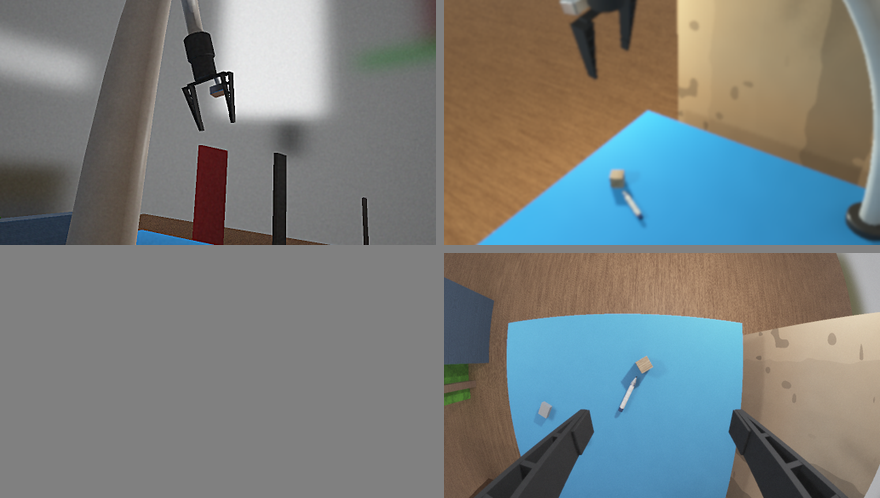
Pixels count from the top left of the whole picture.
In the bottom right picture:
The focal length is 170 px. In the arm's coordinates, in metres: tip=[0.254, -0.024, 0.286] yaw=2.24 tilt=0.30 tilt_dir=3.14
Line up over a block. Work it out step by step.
Block: at (643, 364)
Going straight down, the gripper lands at: (636, 377)
Offset right in the image ≈ 0.016 m
Offset up in the image ≈ 0.032 m
Image right, in the arm's axes = (cos(yaw), sin(yaw)) = (cos(2.24), sin(2.24)) = (-0.620, 0.784)
Image up, in the arm's axes = (-sin(yaw), cos(yaw)) = (-0.784, -0.620)
Move = offset right × image right + offset up × image up = 0.016 × (-0.620, 0.784) + 0.032 × (-0.784, -0.620) = (-0.035, -0.007) m
New position = tip + move = (0.254, -0.024) + (-0.035, -0.007) = (0.219, -0.031) m
Distance to move = √((-0.035)² + (-0.007)²) = 0.036 m
Lined up before the move (within 0.02 m)? 0.036 ≥ 0.02, so no
